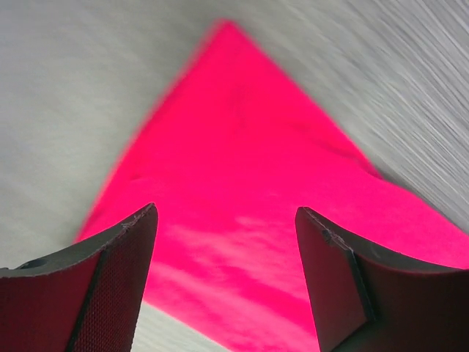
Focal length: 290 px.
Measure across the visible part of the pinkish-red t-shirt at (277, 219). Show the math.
Actual size ≈ 21.2 cm
Edges: (184, 323), (349, 139)
Size in the image = √((349 - 184)² + (323 - 139)²) = 247 px
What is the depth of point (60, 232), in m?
0.226
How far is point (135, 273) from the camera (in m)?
0.114
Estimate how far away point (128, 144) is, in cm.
20.4
